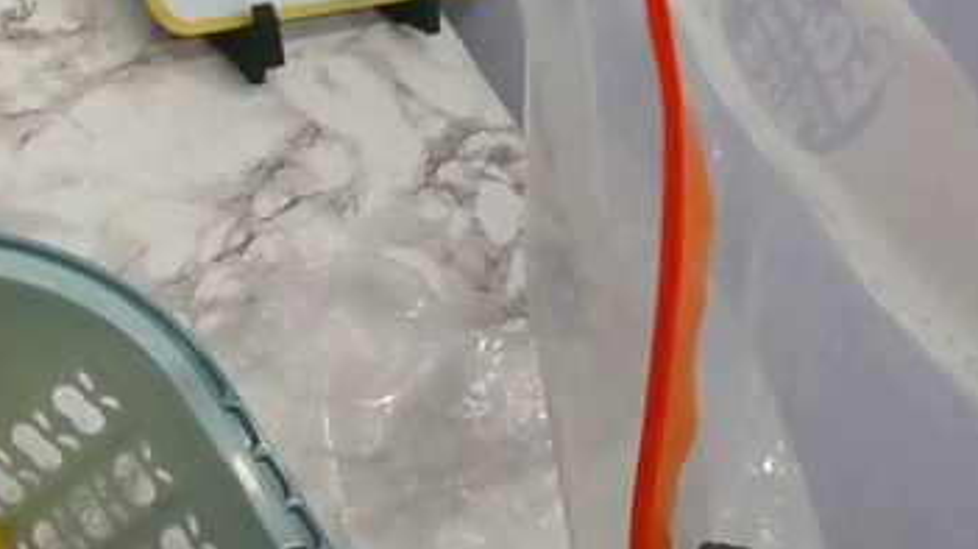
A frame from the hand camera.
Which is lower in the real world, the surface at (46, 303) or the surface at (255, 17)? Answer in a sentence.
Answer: Of the surface at (46, 303) and the surface at (255, 17), the surface at (255, 17) is lower.
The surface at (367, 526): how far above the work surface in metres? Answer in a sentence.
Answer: The surface at (367, 526) is 0.000 m above the work surface.
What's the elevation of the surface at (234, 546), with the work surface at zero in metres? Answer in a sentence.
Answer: Measured up from the work surface, the surface at (234, 546) is at 0.163 m.
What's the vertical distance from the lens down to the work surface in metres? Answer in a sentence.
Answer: The camera is 0.395 m above the work surface.
